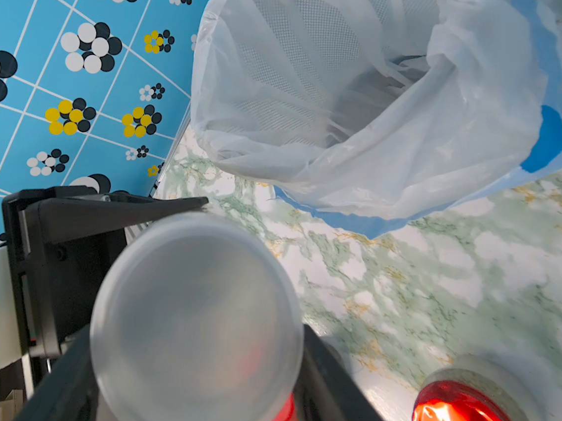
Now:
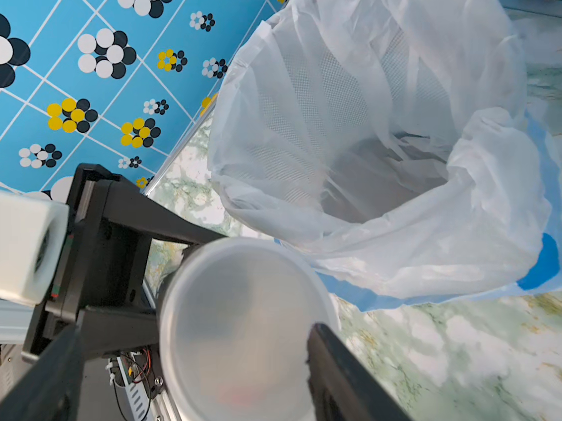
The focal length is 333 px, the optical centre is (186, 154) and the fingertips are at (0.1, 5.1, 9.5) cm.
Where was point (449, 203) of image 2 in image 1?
[433, 97]
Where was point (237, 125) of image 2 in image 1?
[217, 80]
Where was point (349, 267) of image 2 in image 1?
[354, 199]
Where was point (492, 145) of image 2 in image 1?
[469, 21]
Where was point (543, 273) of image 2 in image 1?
[548, 149]
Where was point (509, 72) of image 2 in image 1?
out of view
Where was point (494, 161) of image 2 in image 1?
[473, 37]
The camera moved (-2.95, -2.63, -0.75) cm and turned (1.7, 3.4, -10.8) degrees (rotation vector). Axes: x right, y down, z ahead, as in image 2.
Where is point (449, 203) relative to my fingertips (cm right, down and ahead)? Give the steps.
Match in image 1: (433, 97)
Lens distortion: small, but non-square pixels can throw off triangulation
Estimated depth ≈ 19.9 cm
Right of the camera ≈ 15.7 cm
Down from the camera ≈ 2.7 cm
Offset = (right, down, depth) - fingertips = (15.7, 2.7, 19.9) - (0.1, 5.1, 9.5) = (15.6, -2.4, 10.4) cm
Between the fingers? no
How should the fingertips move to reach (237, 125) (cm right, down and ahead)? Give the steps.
Match in image 1: (217, 80)
Lens distortion: small, but non-square pixels can throw off triangulation
Estimated depth ≈ 34.6 cm
Right of the camera ≈ 5.3 cm
Down from the camera ≈ -2.8 cm
Offset = (right, down, depth) - fingertips = (5.3, -2.8, 34.6) - (0.1, 5.1, 9.5) = (5.2, -7.9, 25.1) cm
Between the fingers? no
